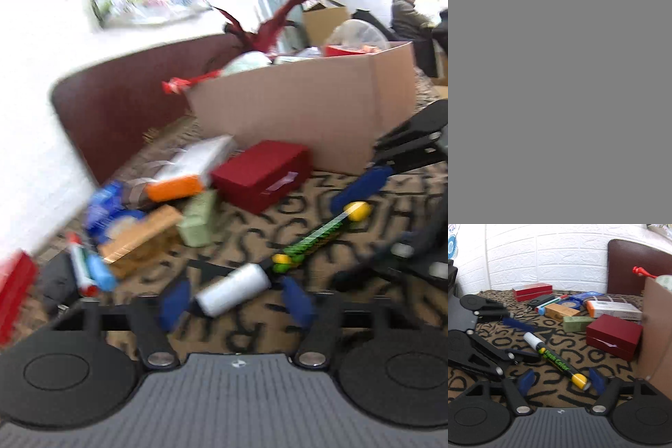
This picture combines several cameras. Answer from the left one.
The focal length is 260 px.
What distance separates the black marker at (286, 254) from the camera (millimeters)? 154 mm
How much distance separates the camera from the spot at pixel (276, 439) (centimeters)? 3.6 cm
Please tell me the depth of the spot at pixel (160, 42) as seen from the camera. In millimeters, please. 472 mm
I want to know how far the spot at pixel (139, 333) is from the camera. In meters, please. 0.075 m
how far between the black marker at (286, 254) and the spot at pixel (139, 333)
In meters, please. 0.104 m
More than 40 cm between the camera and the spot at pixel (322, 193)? No
